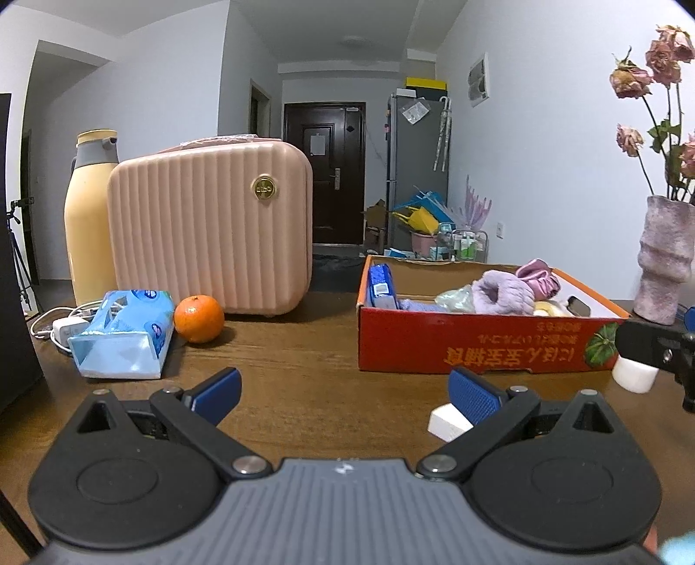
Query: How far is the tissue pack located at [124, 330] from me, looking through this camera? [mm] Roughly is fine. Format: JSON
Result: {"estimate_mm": 263}
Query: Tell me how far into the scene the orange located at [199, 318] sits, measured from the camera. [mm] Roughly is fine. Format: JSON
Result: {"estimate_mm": 346}
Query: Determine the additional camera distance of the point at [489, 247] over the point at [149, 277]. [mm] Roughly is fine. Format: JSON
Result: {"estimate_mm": 1474}
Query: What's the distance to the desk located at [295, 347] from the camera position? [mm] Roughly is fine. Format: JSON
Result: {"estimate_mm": 363}
